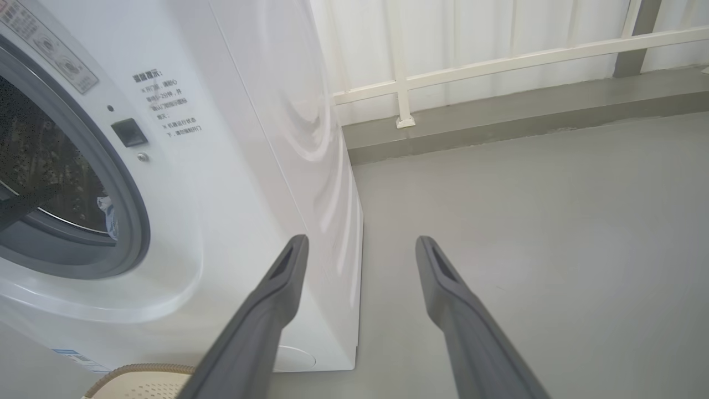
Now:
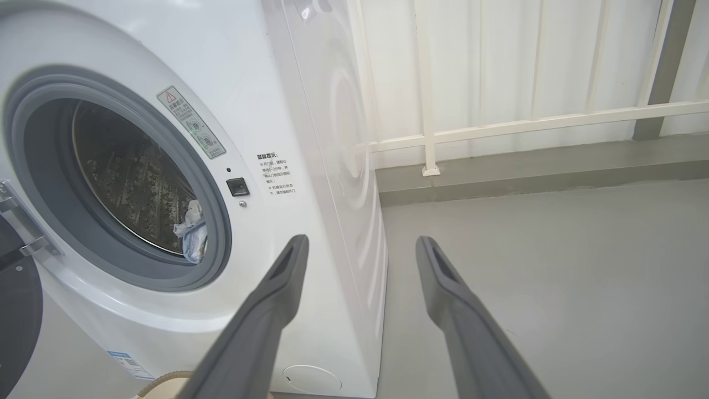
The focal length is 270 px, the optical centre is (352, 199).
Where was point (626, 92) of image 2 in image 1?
[609, 23]
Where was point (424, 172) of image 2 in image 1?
[398, 123]
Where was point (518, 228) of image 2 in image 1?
[498, 176]
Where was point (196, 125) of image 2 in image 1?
[48, 44]
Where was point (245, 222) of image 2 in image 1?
[154, 184]
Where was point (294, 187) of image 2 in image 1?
[198, 122]
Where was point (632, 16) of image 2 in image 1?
out of view
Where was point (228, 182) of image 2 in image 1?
[114, 126]
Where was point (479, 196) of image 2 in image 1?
[457, 146]
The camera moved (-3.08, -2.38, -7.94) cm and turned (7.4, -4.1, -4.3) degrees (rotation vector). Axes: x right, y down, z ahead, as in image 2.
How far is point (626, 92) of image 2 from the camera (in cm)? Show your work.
In image 1: (609, 23)
Lens distortion: too large to triangulate
Depth ≈ 90.1 cm
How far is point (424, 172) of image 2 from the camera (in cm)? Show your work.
In image 1: (398, 123)
Lens distortion: small
Corrected for the turn = (398, 123) rotated by (-7.4, 4.1, 4.3) degrees = (421, 163)
Parallax in y = 163 − 172 = -9 px, too small to triangulate
Depth ≈ 110.5 cm
